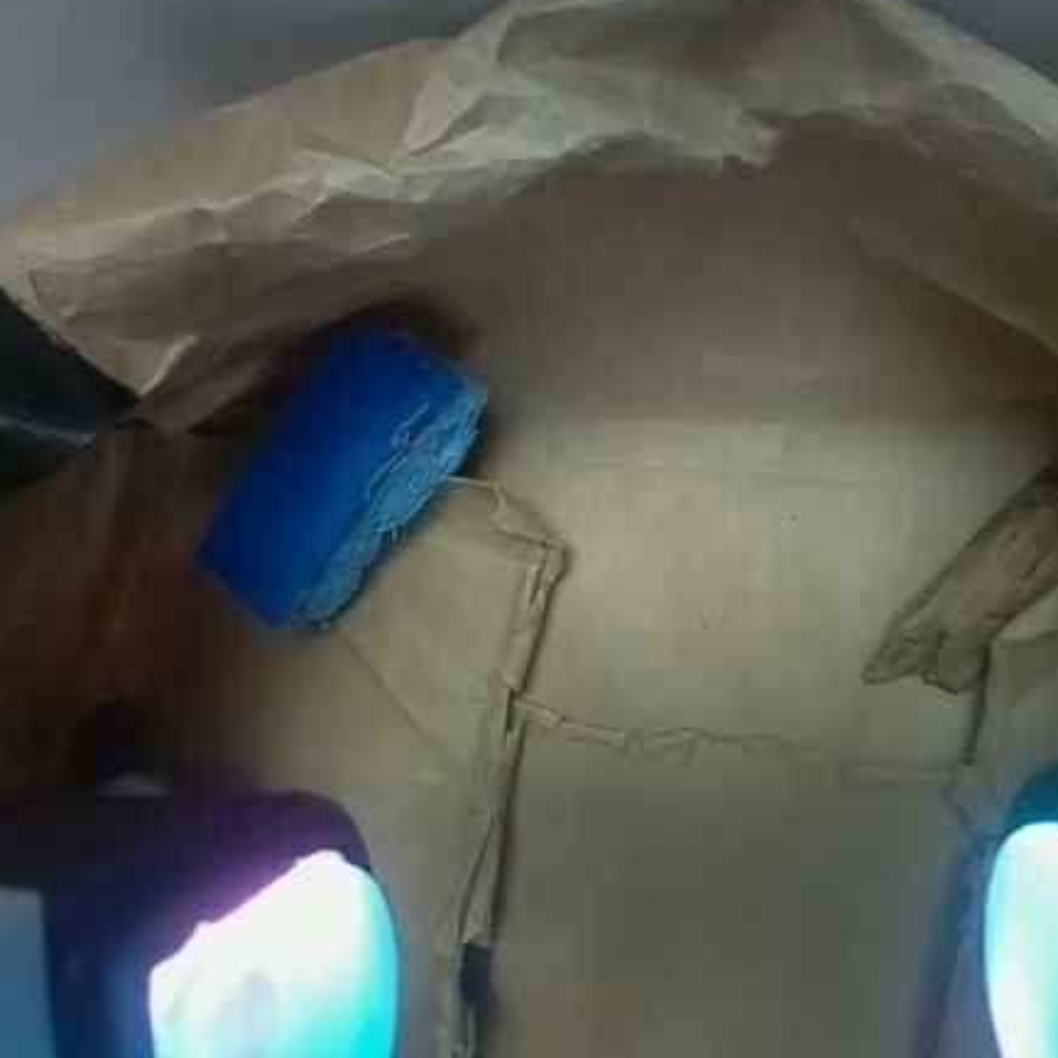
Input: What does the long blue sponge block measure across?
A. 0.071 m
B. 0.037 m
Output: B.
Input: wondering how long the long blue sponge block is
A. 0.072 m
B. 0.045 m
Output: A.
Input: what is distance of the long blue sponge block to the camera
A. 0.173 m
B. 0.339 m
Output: A.
